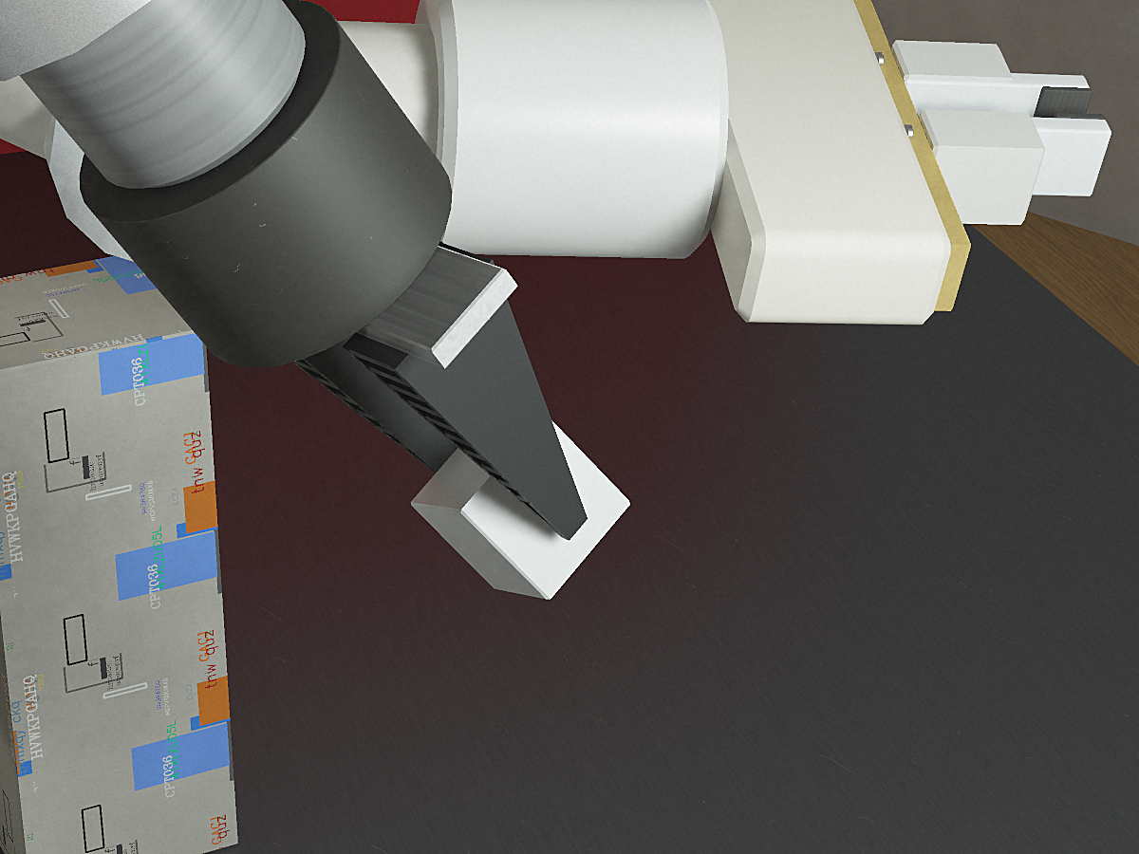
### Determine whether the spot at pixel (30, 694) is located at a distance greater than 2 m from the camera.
no

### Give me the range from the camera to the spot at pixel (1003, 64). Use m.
0.774 m

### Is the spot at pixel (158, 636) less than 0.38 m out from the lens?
no

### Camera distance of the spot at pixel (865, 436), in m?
1.223 m

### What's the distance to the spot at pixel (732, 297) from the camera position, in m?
0.716 m

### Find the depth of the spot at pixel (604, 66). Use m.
0.713 m

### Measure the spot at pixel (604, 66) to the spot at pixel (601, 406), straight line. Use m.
0.541 m

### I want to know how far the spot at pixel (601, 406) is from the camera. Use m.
1.247 m

